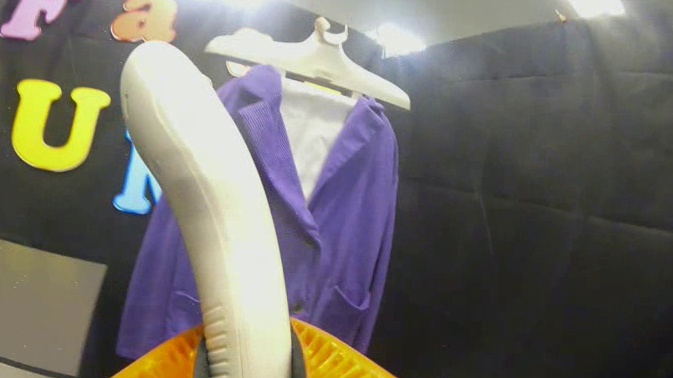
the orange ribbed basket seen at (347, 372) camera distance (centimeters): 9.4
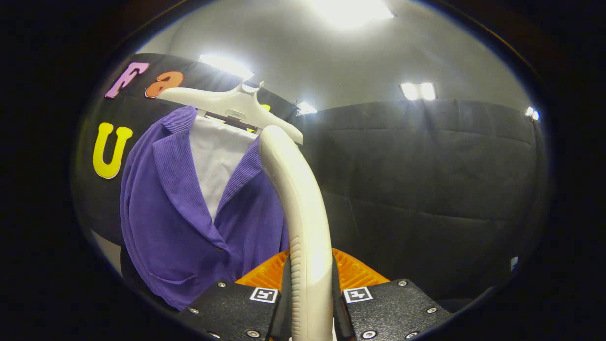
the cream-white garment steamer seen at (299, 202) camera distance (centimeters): 11.5
